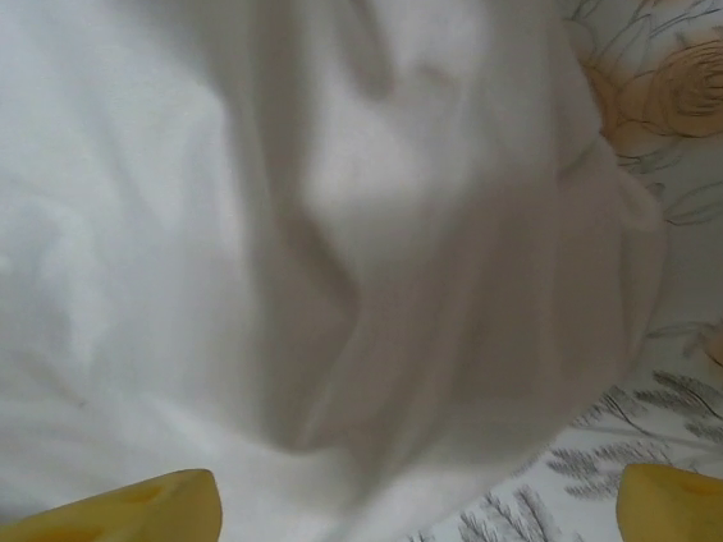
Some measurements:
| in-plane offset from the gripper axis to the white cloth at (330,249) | left: 1.7 cm, up: 3.9 cm |
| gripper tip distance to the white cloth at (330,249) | 4.9 cm |
